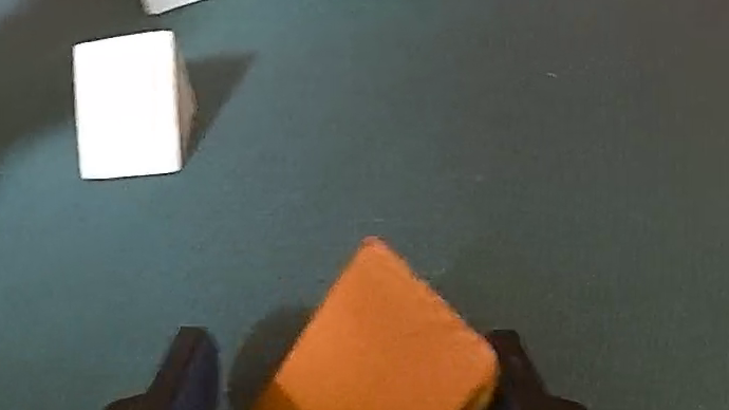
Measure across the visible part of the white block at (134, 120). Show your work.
Physical size ≈ 3.9 cm
Edge pixels: (128, 36), (139, 174)
Size in the image = √((139 − 128)² + (174 − 36)²) = 138 px
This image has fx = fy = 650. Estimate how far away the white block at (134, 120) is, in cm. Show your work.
Distance = focal length × physical size / size in the image = 650 × 3.9 / 138 = 18.4 cm
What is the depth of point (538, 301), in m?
0.14
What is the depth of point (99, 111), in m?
0.18
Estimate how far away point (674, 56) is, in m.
0.19
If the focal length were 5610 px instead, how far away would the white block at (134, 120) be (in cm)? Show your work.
Distance = focal length × physical size / size in the image = 5610 × 3.9 / 138 = 158.5 cm
